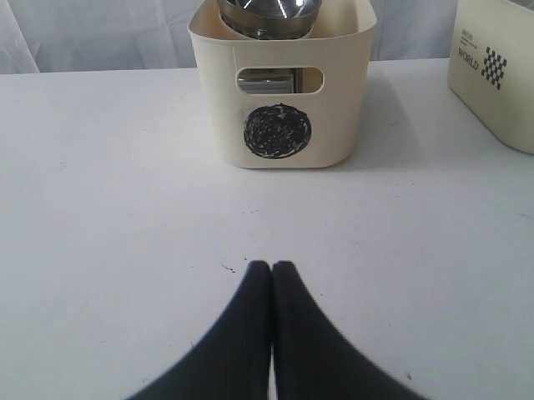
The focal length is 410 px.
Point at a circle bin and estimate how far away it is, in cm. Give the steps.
Pixel: (303, 129)
Edges: (202, 84), (365, 84)
Size in pixels = 365 - 202 = 163 px
Actual size ≈ 15.6 cm
Depth = focal length * actual size / size in pixels = 410 * 15.6 / 163 = 39.2 cm
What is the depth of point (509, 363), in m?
0.257
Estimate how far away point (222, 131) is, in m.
0.421
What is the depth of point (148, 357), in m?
0.268
